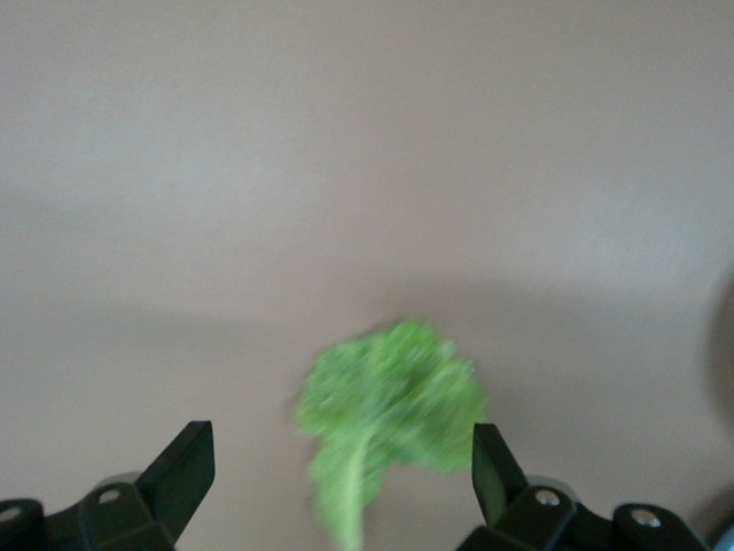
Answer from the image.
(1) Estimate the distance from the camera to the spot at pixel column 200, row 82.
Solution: approximately 30.2 cm
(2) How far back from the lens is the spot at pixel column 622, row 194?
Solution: approximately 31.6 cm
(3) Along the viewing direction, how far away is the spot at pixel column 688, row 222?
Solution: approximately 31.9 cm
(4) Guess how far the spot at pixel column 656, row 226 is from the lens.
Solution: approximately 31.9 cm
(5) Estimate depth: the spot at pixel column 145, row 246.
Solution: approximately 31.3 cm
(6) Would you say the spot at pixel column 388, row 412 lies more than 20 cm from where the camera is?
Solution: yes
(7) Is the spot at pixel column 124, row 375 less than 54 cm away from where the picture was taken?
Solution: yes
